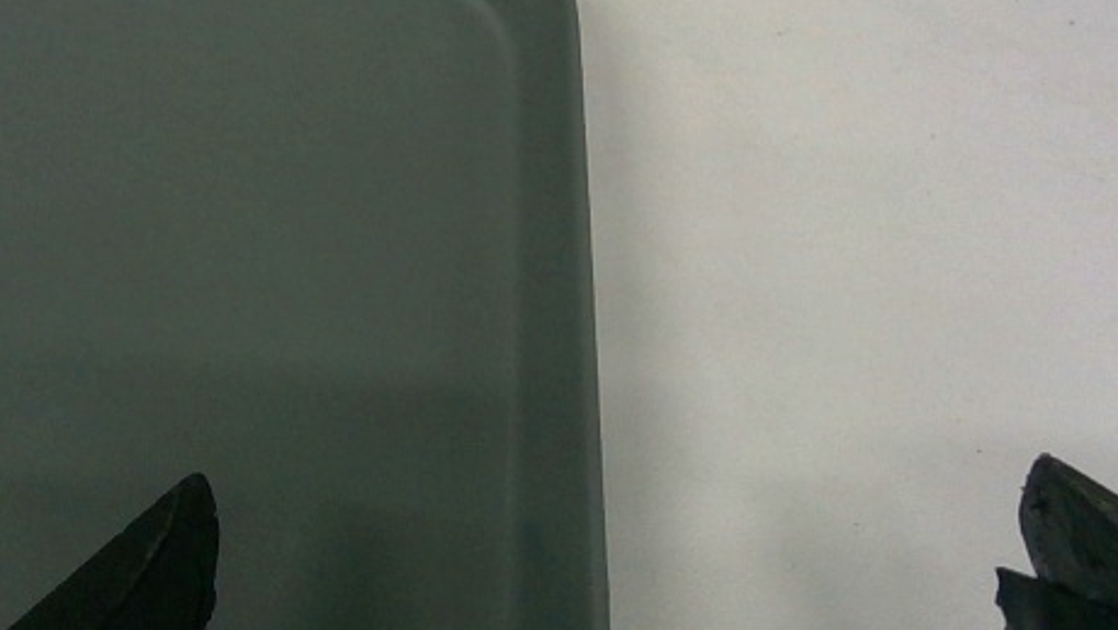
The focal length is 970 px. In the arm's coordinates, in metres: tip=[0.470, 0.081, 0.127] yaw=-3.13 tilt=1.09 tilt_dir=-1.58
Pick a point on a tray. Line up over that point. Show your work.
Tray: at (149, 169)
Going straight down, the gripper lands at: (588, 557)
Offset right in the picture ≈ -0.068 m
Offset up in the picture ≈ 0.063 m
Picture right, in the arm's axes = (cos(yaw), sin(yaw)) = (cos(-3.13), sin(-3.13)) = (-1.000, -0.012)
Picture up, in the arm's axes = (-sin(yaw), cos(yaw)) = (0.012, -1.000)
Move = offset right · picture right + offset up · picture up = -0.068 · (-1.000, -0.012) + 0.063 · (0.012, -1.000) = (0.069, -0.062) m
New position = tip + move = (0.470, 0.081) + (0.069, -0.062) = (0.539, 0.019) m
Length of the move = √(0.069² + (-0.062)²) = 0.093 m
Lined up before the move (within 0.02 m)? 0.093 ≥ 0.02, so no
